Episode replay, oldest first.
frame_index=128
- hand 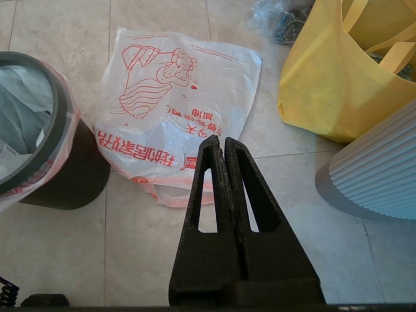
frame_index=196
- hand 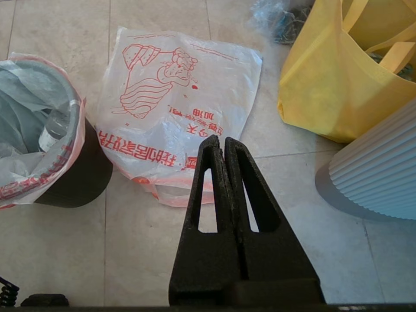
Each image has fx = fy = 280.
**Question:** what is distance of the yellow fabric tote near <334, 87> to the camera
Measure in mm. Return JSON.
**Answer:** {"answer_mm": 479}

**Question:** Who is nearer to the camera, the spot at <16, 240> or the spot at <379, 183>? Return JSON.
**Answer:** {"answer": "spot at <379, 183>"}

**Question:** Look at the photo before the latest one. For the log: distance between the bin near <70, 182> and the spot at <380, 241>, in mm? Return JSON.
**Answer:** {"answer_mm": 675}

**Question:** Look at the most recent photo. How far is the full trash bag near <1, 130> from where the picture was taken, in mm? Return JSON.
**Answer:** {"answer_mm": 532}

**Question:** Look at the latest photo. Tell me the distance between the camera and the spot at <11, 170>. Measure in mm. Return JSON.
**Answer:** {"answer_mm": 408}

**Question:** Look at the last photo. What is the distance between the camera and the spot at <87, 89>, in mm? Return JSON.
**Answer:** {"answer_mm": 717}

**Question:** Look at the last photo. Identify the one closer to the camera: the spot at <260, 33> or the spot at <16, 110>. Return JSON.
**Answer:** {"answer": "spot at <16, 110>"}

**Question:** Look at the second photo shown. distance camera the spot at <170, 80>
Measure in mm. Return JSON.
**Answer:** {"answer_mm": 629}

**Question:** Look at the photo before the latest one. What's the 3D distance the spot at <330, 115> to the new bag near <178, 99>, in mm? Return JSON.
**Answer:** {"answer_mm": 306}

